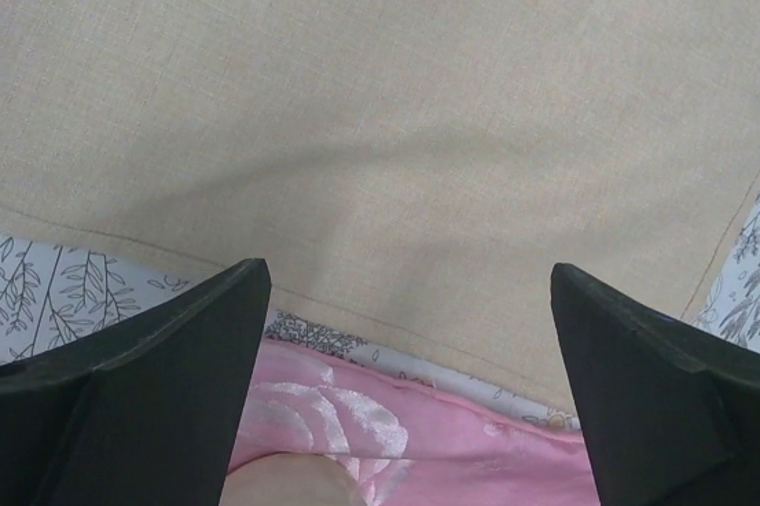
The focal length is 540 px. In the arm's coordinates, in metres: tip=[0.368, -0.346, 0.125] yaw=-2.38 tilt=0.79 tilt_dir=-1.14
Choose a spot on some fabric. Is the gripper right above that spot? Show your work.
Fabric: at (421, 90)
Spot straight below the gripper: (341, 218)
Error right in the picture: about 0.035 m
Error up in the picture: about 0.057 m
Picture right, in the arm's axes = (cos(yaw), sin(yaw)) = (cos(-2.38), sin(-2.38)) = (-0.724, -0.690)
Picture up, in the arm's axes = (-sin(yaw), cos(yaw)) = (0.690, -0.724)
Move = error right * picture right + error up * picture up = 0.035 * (-0.724, -0.690) + 0.057 * (0.690, -0.724) = (0.014, -0.065) m
New position = tip + move = (0.368, -0.346) + (0.014, -0.065) = (0.382, -0.411) m
Length of the move = sqrt(0.014^2 + (-0.065)^2) = 0.066 m
Lined up (within 0.02 m)? 0.066 >= 0.02, so no
